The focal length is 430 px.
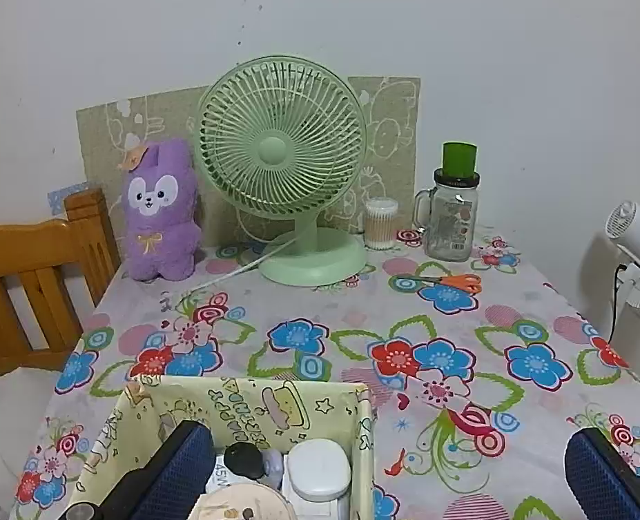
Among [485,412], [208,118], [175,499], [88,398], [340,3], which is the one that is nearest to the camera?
[175,499]

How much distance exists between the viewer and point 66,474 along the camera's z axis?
330mm

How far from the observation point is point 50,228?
663 mm

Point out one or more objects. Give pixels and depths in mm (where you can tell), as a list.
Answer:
- green-lidded glass jar [452, 214]
- green desk fan [282, 159]: 492 mm
- purple plush rabbit [159, 210]: 626 mm
- table [520, 318]: 516 mm
- pale yellow fabric box [258, 408]: 314 mm

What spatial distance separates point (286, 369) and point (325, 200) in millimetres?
221

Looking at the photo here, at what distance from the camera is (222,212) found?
742 millimetres

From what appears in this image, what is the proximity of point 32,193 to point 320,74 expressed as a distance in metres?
0.598

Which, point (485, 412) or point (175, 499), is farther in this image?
point (485, 412)

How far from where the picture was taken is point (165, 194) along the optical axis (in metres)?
0.631

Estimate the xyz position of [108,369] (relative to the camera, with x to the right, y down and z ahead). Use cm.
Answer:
(-27.1, 12.8, 47.5)

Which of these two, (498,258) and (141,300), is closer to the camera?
(141,300)

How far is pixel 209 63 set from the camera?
0.626 m

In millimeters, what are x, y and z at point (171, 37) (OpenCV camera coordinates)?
(-253, -363, 597)

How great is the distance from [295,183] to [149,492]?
1.497 feet

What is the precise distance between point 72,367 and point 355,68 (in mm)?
611

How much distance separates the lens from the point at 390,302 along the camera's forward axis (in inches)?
22.41

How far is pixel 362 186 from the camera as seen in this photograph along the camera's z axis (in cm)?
74.9

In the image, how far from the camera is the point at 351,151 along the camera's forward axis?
0.505 m
